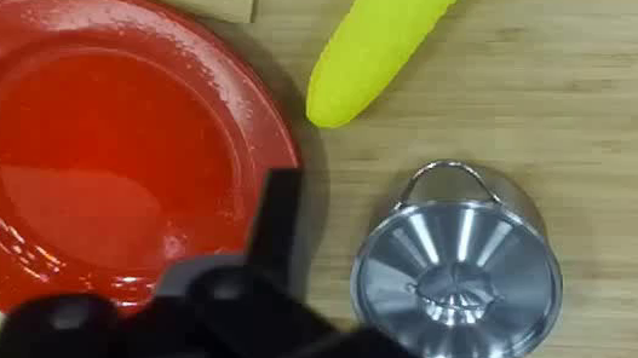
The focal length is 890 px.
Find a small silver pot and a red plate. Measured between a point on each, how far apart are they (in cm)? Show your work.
Small silver pot: pixel (455, 270), depth ≈ 50.4 cm
Red plate: pixel (90, 125), depth ≈ 55.0 cm
Difference across the image ≈ 23.7 cm
Depth difference = 55.0 - 50.4 = 4.6 cm
Straight-line distance = √(difference across the image² + depth difference²) = √(23.7² + 4.6²) = 24.1 cm
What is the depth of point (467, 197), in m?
0.49
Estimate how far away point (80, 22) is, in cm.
51.3
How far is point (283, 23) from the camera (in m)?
0.52
